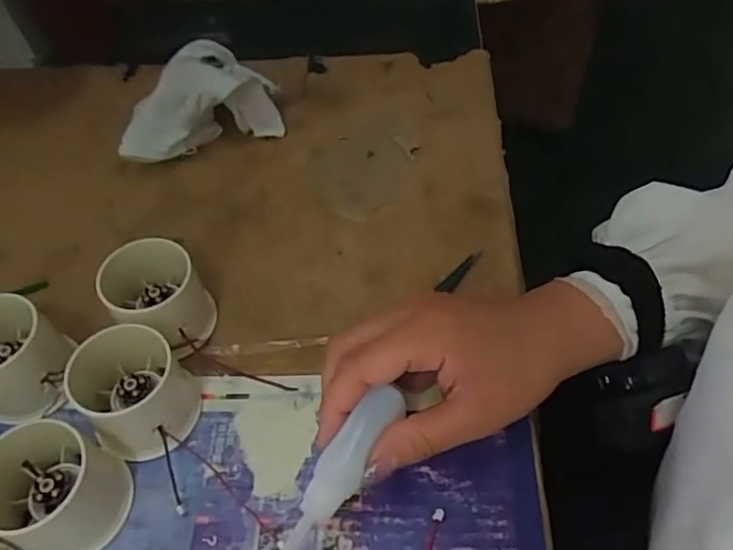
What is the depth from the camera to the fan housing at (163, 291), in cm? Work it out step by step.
Opposite edges: (115, 249), (188, 355)
True size parallel to the image plane: about 7.5 cm
Size in pixels = sqrt((188 - 115)^2 + (355 - 249)^2) = 129 px
Focal length: about 590 px
Depth = focal length * true size / size in pixels = 590 * 7.5 / 129 = 34.3 cm
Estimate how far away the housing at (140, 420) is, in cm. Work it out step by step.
Opposite edges: (100, 330), (182, 441)
True size parallel to the image plane: about 7.2 cm
Size in pixels = sqrt((182 - 100)^2 + (441 - 330)^2) = 138 px
Depth = focal length * true size / size in pixels = 590 * 7.2 / 138 = 30.8 cm
